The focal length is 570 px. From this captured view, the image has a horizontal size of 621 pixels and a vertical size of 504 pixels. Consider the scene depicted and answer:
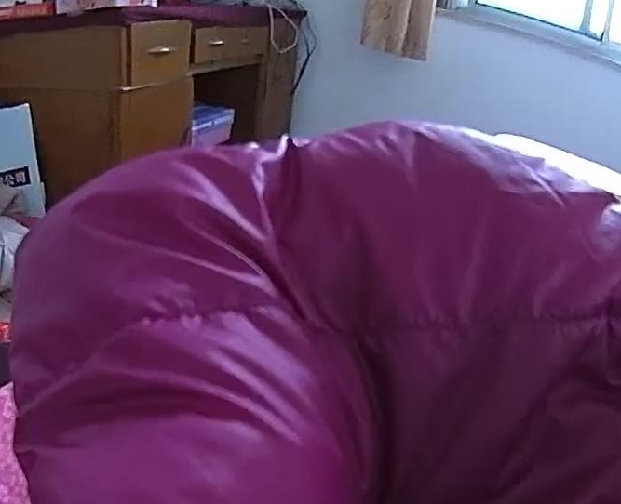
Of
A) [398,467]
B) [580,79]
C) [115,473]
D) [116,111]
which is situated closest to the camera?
[115,473]

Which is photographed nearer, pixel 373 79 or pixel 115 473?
pixel 115 473

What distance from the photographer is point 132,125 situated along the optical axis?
137.1 cm

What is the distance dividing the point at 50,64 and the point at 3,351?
126.5 cm

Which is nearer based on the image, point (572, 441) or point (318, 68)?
point (572, 441)

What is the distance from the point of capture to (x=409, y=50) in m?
1.970

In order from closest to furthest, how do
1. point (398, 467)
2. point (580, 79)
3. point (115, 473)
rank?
point (115, 473)
point (398, 467)
point (580, 79)

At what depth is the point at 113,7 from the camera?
1.209m

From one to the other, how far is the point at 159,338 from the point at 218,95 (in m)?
2.004

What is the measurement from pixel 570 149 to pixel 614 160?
181mm

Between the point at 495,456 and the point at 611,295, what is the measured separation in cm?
4.8

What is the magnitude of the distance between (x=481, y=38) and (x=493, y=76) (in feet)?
0.499

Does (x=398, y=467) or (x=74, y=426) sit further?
(x=398, y=467)

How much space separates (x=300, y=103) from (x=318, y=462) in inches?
91.19

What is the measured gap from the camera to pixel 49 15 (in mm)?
1246

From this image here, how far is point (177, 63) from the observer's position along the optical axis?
4.816ft

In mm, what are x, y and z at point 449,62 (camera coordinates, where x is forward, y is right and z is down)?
(2064, 532, -746)

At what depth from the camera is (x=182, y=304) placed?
0.099 meters

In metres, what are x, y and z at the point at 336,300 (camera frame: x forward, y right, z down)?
(0.115, 0.005, 0.010)

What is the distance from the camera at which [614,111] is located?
190.6 cm

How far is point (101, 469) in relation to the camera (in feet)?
0.263

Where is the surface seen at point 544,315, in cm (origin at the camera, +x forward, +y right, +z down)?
(11.9, 5.2, 1.1)

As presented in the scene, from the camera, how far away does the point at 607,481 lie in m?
0.118
